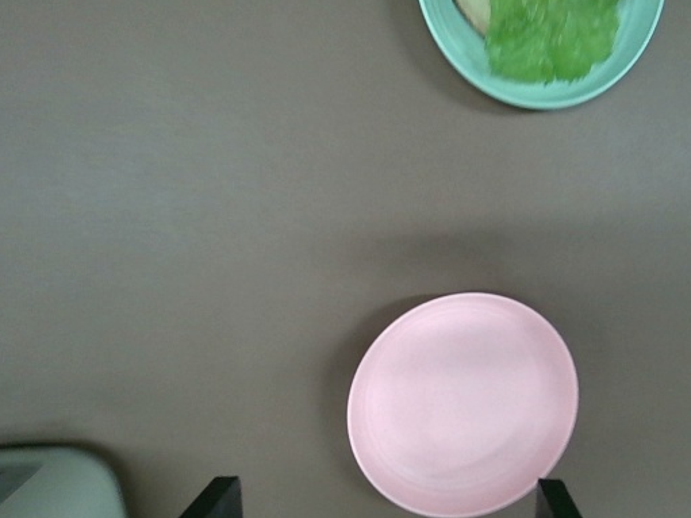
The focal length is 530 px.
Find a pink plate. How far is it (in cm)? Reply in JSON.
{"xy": [463, 406], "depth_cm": 45.9}
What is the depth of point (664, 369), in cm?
49.4
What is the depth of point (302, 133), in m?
0.397
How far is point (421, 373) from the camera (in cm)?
44.6
